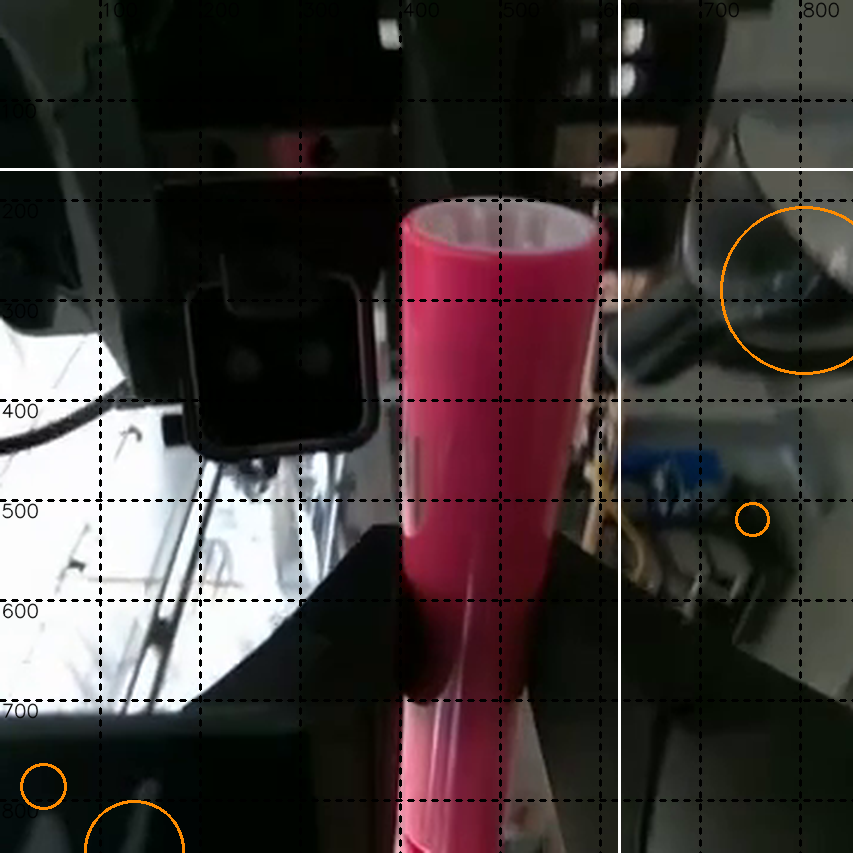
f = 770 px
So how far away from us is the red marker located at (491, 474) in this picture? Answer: The camera sees the red marker located at (491, 474) at a depth of 7.6 cm.
